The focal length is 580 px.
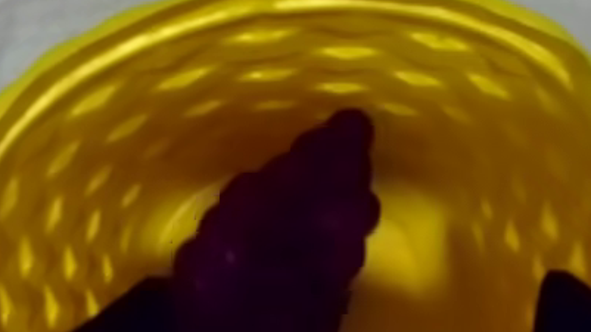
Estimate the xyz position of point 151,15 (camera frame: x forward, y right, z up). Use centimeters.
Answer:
(13.9, -3.7, 3.8)

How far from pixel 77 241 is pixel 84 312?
0.024 metres

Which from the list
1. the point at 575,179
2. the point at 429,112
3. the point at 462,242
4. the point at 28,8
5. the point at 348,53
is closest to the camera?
the point at 575,179

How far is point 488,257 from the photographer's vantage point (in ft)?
0.682

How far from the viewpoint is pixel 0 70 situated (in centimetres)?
25.3

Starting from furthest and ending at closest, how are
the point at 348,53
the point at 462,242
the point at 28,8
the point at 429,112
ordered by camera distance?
the point at 28,8 → the point at 462,242 → the point at 429,112 → the point at 348,53

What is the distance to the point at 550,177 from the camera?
0.161 meters

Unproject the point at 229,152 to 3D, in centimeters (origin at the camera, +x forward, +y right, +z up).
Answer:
(21.5, -2.5, 0.5)

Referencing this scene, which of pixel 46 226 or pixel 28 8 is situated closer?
pixel 46 226

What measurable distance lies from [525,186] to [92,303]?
150 millimetres

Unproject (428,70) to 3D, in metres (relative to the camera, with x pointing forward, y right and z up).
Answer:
(0.172, 0.041, 0.030)

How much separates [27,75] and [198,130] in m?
0.075

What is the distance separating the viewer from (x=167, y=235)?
0.224 metres

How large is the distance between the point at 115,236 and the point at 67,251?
0.027 metres

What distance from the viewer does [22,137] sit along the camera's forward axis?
14.3 cm

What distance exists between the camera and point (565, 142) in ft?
0.493

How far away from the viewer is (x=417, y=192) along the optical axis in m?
0.224

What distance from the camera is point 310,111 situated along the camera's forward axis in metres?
0.201

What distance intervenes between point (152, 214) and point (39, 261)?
2.44 inches

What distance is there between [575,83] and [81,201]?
0.500 ft

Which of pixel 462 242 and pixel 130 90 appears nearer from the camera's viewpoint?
pixel 130 90

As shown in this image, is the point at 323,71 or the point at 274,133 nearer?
the point at 323,71

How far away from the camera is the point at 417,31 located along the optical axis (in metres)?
0.155
